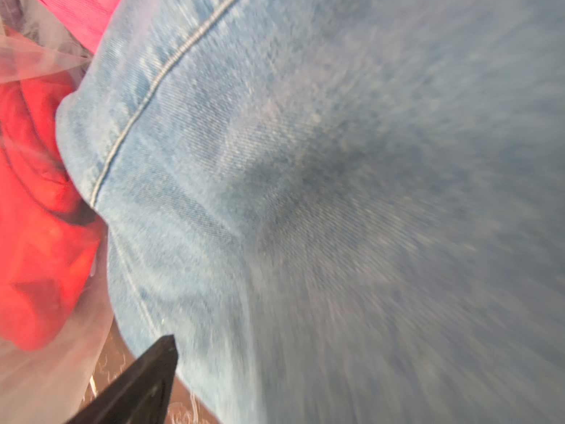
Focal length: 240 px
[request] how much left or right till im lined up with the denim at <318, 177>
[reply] right 1.3 centimetres
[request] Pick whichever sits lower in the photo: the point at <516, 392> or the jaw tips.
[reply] the point at <516, 392>
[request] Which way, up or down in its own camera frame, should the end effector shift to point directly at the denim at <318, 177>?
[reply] up
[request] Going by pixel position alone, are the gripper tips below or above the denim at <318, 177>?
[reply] below
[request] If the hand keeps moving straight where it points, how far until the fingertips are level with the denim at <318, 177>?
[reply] roughly 2.6 centimetres
